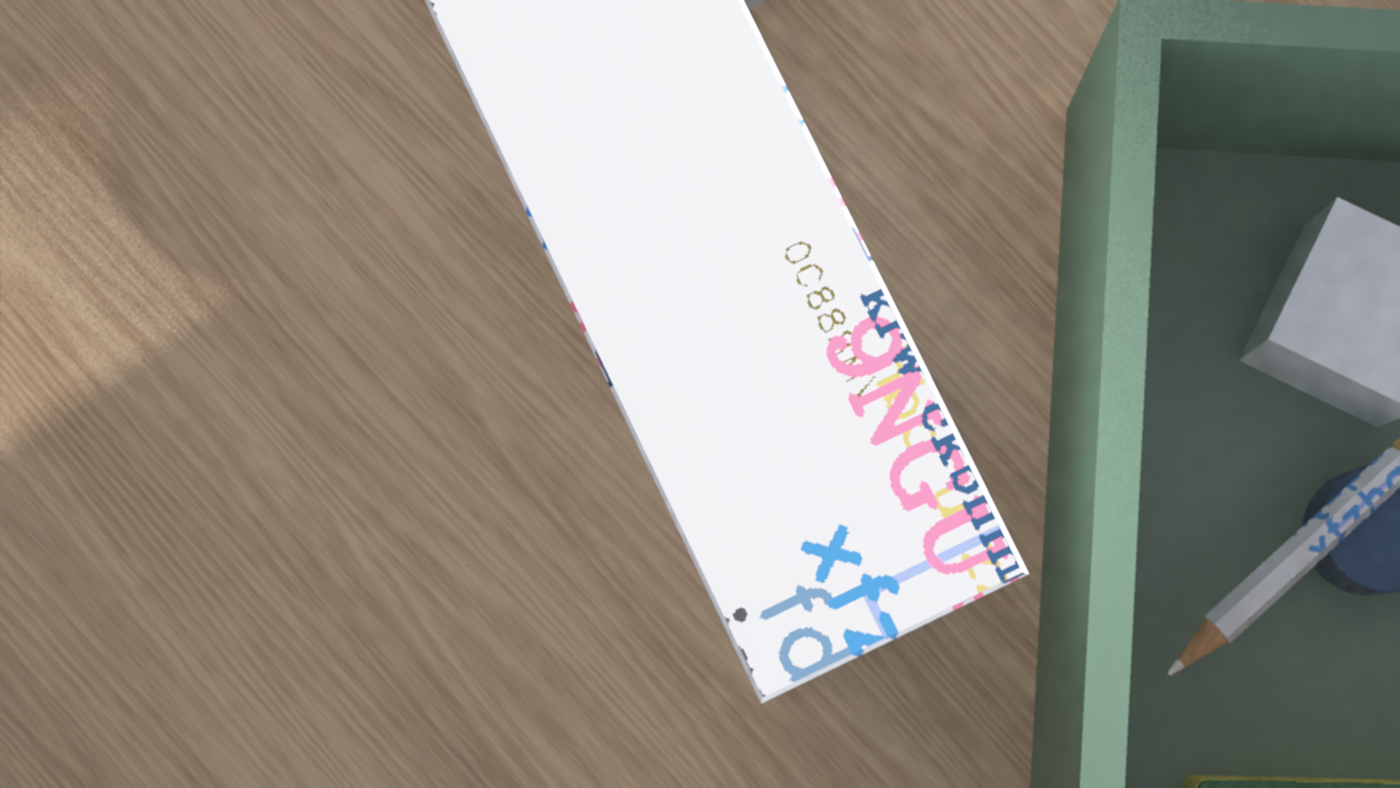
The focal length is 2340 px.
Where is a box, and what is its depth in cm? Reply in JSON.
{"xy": [735, 322], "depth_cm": 42.6}
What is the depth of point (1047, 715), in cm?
63.6
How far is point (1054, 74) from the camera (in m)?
0.69
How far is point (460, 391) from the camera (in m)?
0.69
